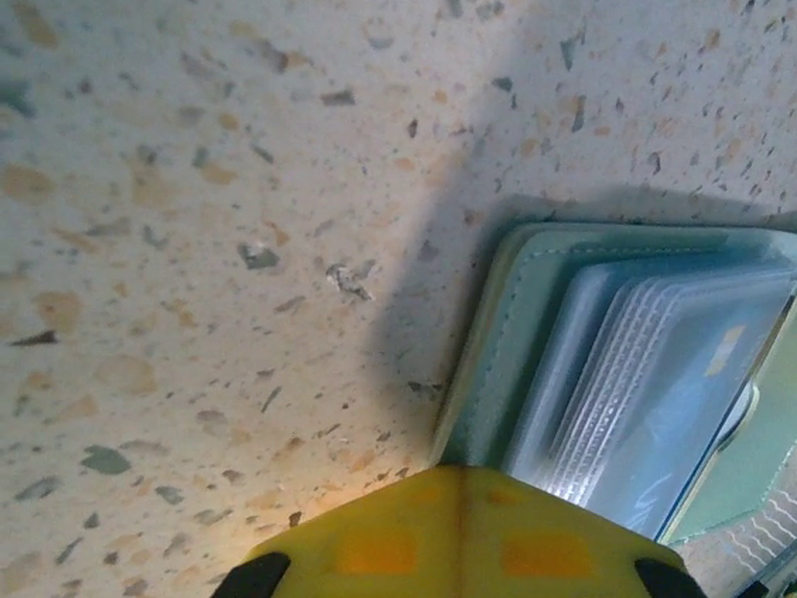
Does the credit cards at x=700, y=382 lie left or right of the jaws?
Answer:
Right.
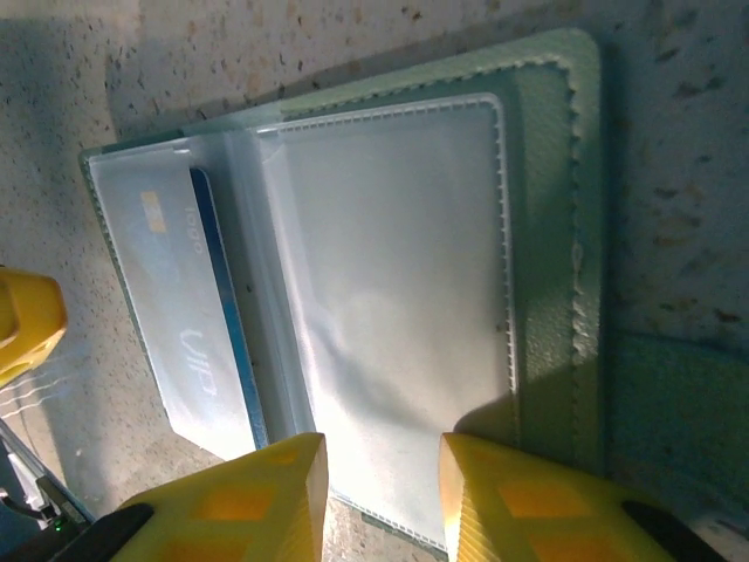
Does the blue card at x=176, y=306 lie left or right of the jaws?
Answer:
Left.
